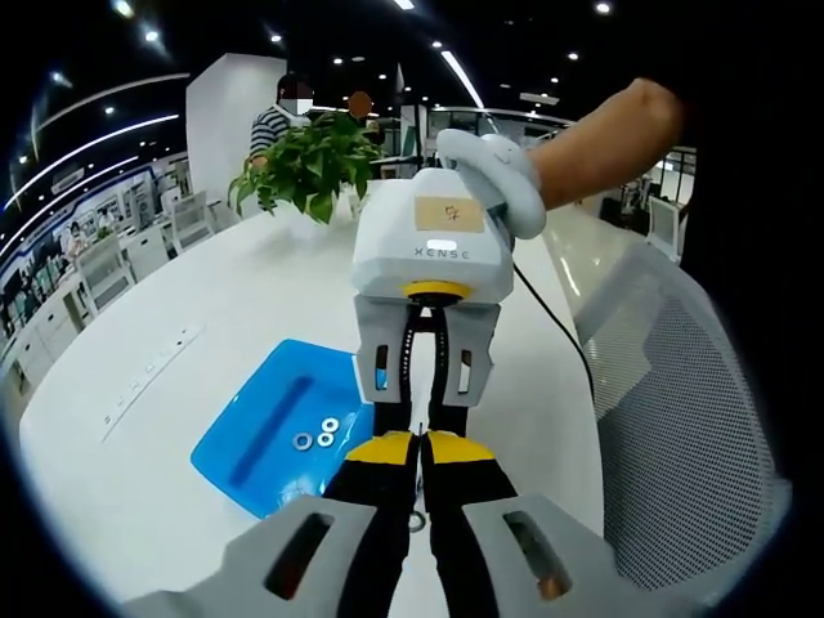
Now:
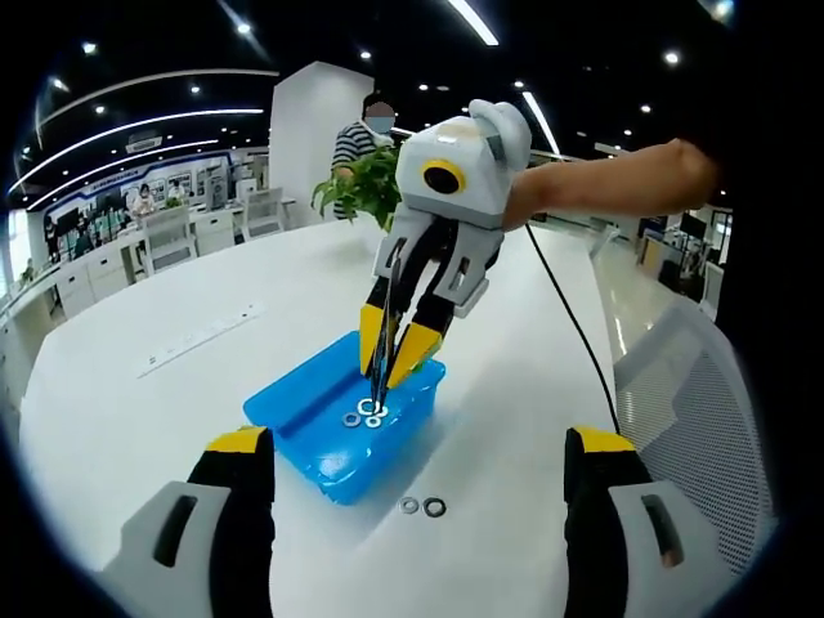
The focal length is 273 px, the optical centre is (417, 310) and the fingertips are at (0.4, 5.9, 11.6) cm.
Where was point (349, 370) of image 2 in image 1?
[290, 382]
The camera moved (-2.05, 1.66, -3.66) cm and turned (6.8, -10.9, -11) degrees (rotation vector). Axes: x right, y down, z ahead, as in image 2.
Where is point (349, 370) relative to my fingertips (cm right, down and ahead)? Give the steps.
Match in image 1: (290, 382)
Lens distortion: too large to triangulate
Estimated depth ≈ 31.0 cm
Right of the camera ≈ -8.1 cm
Down from the camera ≈ 7.1 cm
Offset = (right, down, depth) − fingertips = (-8.1, 7.1, 31.0) − (0.4, 5.9, 11.6) = (-8.5, 1.2, 19.4) cm
Between the fingers? no
